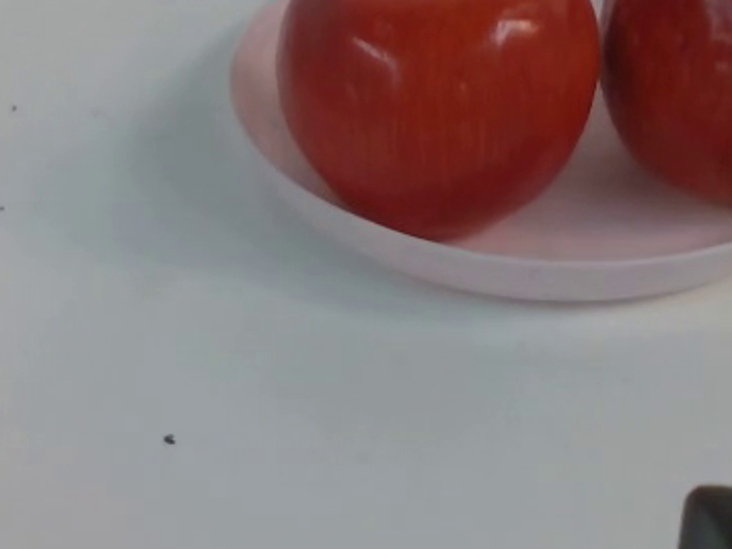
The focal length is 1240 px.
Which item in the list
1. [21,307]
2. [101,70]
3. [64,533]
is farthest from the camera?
[101,70]

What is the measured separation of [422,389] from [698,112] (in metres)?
0.092

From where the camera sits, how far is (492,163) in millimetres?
291

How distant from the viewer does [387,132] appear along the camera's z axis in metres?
0.286

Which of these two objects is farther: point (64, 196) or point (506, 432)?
point (64, 196)

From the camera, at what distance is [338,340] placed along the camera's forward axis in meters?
0.308

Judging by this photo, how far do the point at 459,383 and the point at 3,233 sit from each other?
0.455 ft

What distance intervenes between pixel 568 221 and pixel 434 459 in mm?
91

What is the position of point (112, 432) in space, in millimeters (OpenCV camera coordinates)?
(-59, 37, 287)

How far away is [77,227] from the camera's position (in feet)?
1.136

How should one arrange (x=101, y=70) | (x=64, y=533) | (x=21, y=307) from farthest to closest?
(x=101, y=70) → (x=21, y=307) → (x=64, y=533)

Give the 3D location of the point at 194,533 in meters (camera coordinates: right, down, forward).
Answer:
(-0.037, 0.056, 0.264)

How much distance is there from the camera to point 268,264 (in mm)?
331

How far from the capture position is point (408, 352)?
0.304m

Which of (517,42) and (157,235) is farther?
(157,235)

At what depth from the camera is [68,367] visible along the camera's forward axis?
0.996 feet

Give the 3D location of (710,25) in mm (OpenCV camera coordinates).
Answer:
(78, -56, 290)

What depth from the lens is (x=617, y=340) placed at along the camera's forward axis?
30.5cm

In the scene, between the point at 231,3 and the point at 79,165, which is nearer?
the point at 79,165

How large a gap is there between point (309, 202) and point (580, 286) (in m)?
0.072

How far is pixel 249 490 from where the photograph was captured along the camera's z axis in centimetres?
27.2

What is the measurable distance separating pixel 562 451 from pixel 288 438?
6.2 cm

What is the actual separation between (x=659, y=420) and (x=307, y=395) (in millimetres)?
81
